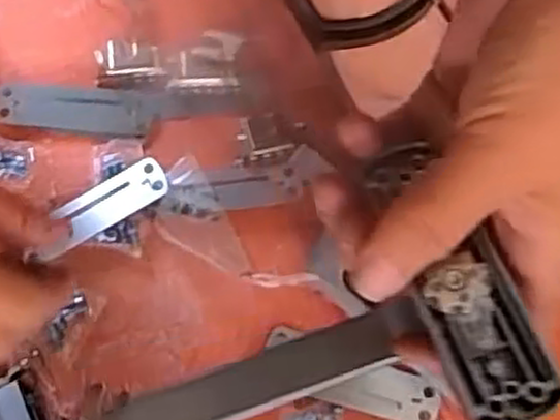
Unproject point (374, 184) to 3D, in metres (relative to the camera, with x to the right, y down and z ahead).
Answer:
(0.033, -0.009, 0.291)

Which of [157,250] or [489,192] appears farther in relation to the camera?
[157,250]

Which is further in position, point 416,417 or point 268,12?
point 268,12

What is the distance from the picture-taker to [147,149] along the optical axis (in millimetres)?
492

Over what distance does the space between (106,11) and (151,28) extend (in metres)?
0.033

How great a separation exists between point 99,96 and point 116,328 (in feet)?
0.478

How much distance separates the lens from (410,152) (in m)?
0.293

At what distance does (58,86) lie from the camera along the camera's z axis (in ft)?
1.647

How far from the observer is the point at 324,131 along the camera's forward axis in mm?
528

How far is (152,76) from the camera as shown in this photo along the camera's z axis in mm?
504

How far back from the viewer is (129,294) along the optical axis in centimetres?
46.4

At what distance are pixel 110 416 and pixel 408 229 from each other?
0.840 ft

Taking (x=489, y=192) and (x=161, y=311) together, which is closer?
(x=489, y=192)

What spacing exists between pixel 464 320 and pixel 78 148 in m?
0.291

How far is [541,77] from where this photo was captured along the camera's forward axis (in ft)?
0.774

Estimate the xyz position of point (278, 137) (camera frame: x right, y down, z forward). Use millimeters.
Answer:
(-1, -44, 495)

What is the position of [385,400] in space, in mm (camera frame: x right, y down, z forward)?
(58, 105, 461)

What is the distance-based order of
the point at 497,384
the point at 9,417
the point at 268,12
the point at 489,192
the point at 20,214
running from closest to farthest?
the point at 489,192 < the point at 497,384 < the point at 20,214 < the point at 9,417 < the point at 268,12

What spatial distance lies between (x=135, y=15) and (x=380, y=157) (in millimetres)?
274

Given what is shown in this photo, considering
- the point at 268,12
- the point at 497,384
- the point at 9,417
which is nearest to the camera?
the point at 497,384

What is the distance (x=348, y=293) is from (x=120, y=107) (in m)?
0.179

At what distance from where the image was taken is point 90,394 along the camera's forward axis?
0.445m

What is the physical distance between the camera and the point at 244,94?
50.2 centimetres
